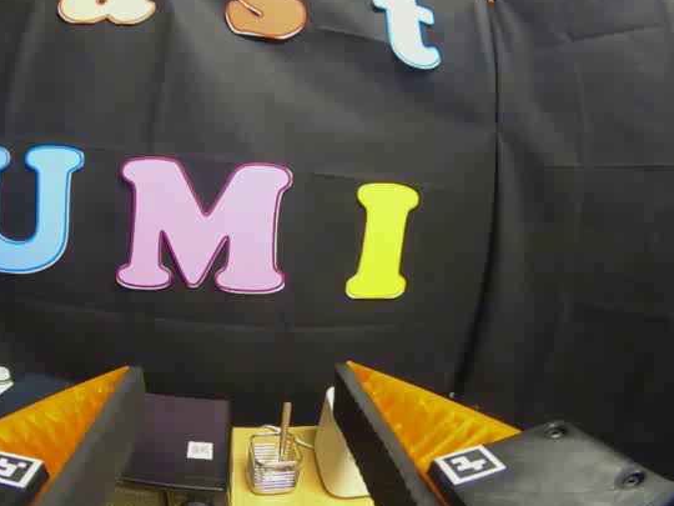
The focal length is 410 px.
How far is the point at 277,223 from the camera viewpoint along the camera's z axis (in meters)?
0.87

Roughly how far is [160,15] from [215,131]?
1.195 ft

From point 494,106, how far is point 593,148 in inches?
14.05

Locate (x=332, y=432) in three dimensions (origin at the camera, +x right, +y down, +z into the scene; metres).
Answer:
(0.009, 0.336, 0.610)

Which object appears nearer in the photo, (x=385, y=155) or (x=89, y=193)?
(x=89, y=193)

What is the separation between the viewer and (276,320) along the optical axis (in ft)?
2.93

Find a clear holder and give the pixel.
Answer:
(273, 462)

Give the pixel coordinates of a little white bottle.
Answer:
[0, 381]

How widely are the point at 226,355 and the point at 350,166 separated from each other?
0.56 m

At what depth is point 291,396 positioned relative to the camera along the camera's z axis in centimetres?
92.5

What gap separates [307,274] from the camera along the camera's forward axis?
2.978ft

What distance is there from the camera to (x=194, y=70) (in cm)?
77.2

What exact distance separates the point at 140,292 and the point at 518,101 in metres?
1.13

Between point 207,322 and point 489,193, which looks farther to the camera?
point 489,193

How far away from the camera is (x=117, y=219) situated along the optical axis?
753 mm

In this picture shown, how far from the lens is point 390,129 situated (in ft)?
3.13

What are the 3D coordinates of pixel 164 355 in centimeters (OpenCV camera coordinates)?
(-36.2, 26.9, 81.4)

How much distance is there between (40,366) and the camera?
716mm

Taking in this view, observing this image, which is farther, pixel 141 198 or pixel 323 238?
pixel 323 238

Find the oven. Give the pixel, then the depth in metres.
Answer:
(175, 470), 0.362 metres
